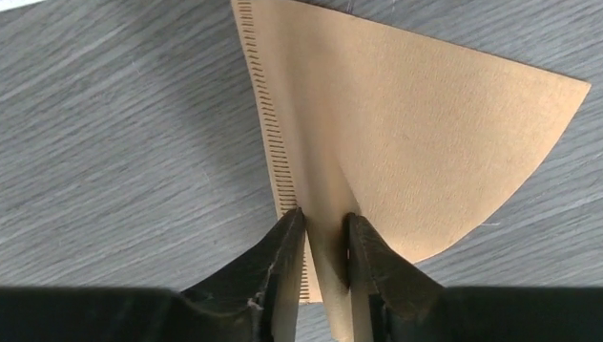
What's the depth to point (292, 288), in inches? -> 4.2 in
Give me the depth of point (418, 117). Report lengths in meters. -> 0.132 m
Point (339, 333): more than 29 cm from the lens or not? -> No
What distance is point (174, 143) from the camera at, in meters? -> 0.148 m
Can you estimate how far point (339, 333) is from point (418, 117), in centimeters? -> 9.3 cm
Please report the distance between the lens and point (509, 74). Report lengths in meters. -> 0.124 m
